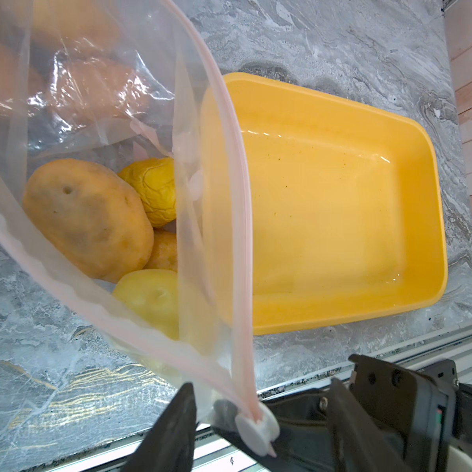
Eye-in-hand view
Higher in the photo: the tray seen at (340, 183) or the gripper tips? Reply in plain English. In the photo, the tray seen at (340, 183) appears higher than the gripper tips.
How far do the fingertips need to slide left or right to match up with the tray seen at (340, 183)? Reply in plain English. In the left-right direction, the tray seen at (340, 183) is displaced from the claw by 11.9 cm to the right.
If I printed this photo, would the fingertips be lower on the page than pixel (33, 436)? No.
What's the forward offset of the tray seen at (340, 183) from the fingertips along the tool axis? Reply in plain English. The tray seen at (340, 183) lies ahead of the gripper tips, along the gripper axis, by 32.8 cm.
